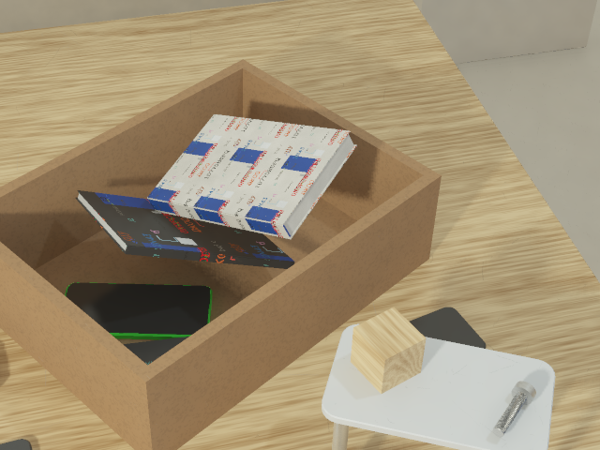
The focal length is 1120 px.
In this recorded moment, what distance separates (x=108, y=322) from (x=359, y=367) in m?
0.312

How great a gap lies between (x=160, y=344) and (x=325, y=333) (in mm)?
169

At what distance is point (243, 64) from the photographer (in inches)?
51.63

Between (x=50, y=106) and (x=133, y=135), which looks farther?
(x=50, y=106)

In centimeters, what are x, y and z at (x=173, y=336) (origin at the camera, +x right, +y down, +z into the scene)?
(-12.8, 11.3, 113.6)

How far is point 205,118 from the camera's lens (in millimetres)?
1301

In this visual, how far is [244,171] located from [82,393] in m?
0.272

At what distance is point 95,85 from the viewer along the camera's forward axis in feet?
4.847

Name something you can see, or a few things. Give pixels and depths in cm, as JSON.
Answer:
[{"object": "book", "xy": [178, 233], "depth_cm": 114.2}, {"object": "bolt", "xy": [520, 397], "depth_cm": 92.7}]

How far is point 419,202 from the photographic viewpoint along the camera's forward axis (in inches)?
45.72

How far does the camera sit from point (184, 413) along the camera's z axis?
3.349 ft

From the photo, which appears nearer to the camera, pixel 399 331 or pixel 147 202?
pixel 399 331

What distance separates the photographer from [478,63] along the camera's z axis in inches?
106.94

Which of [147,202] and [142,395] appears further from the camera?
[147,202]

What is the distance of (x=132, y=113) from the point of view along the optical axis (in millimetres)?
1433

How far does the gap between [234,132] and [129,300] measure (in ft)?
0.686

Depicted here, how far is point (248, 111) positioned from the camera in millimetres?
1337

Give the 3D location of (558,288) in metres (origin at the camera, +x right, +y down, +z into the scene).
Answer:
(0.282, 0.069, 1.219)
